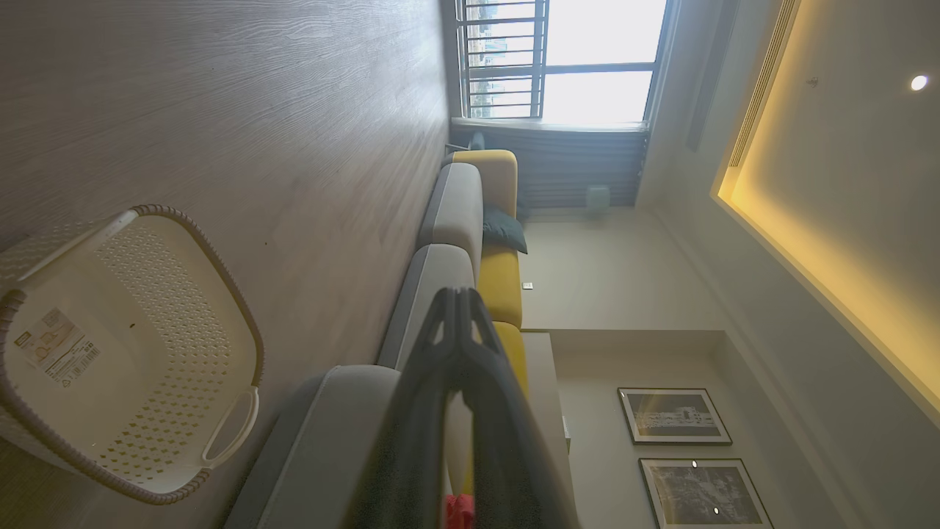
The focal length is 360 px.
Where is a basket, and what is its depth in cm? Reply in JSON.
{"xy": [110, 353], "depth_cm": 43.4}
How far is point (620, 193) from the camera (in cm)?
378.8
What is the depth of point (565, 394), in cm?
236.9
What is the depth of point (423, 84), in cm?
232.0
